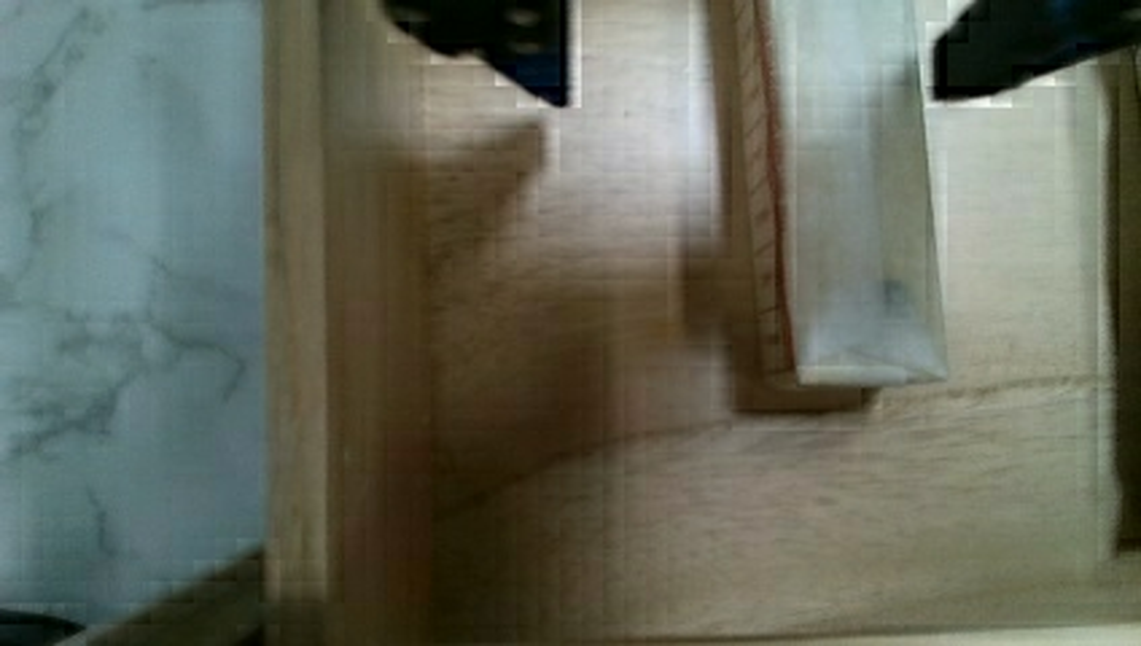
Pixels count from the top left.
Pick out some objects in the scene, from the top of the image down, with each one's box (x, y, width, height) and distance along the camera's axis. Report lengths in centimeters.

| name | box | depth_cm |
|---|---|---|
| wooden drawer | [266, 0, 875, 643] | 19.7 |
| white rectangular box | [735, 0, 212, 388] | 17.1 |

